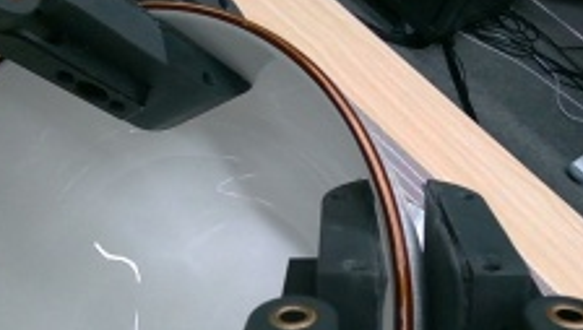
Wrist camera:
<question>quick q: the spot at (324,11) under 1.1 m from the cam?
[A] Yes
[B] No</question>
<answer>A</answer>
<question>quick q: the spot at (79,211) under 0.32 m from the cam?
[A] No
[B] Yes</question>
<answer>B</answer>
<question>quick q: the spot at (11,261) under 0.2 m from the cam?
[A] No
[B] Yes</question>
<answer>B</answer>
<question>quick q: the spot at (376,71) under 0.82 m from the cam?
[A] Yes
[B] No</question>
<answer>A</answer>
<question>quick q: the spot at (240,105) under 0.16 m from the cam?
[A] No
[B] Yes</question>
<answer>B</answer>
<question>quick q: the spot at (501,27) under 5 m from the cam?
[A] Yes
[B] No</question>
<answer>A</answer>
